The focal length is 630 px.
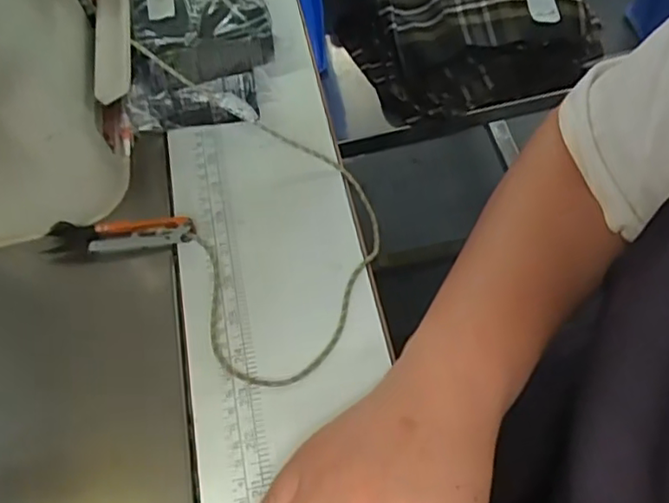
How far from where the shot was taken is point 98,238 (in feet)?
1.393

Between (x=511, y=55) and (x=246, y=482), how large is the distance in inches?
21.91

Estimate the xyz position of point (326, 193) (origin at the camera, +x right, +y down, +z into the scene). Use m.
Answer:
(-0.006, -0.039, 0.431)

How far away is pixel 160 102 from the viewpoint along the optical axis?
0.455 metres

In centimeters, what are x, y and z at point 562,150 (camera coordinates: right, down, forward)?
(14.1, -6.2, 39.3)

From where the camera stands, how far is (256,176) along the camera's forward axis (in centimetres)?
44.6

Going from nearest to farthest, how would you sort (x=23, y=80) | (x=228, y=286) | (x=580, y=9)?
(x=23, y=80) < (x=228, y=286) < (x=580, y=9)

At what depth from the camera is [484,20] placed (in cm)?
70.8

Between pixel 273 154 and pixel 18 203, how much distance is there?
0.551ft

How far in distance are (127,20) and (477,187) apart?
99.9cm

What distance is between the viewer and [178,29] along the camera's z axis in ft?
1.394

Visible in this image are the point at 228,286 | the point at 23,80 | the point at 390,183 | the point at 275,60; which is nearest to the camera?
the point at 23,80

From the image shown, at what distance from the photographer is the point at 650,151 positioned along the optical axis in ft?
1.075

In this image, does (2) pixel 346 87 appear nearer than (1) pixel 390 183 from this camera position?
Yes

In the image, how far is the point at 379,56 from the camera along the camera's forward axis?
0.776 metres

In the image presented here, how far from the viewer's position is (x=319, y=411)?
35.6cm

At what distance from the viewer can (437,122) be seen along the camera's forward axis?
76.7cm

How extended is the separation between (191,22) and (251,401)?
253mm

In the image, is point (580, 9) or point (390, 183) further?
point (390, 183)

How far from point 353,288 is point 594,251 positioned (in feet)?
0.474

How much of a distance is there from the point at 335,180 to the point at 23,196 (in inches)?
7.91

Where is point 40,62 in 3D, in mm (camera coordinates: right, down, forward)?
(-168, -108, 362)
